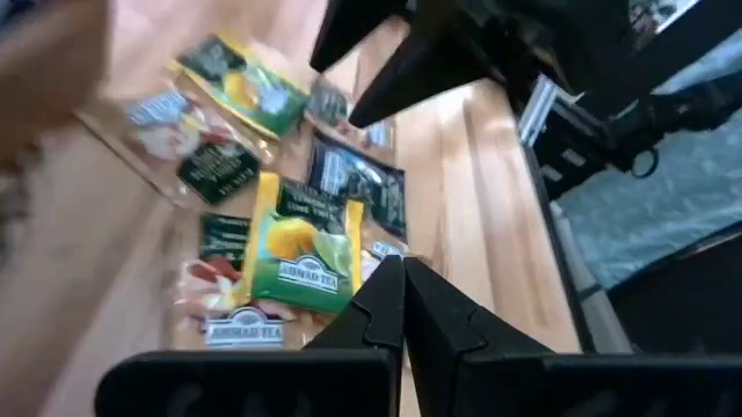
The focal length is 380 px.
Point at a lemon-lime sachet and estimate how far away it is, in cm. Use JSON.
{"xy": [303, 262], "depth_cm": 19.1}
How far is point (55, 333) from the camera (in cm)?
13.1
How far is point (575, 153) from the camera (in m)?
0.586
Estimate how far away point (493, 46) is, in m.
0.155
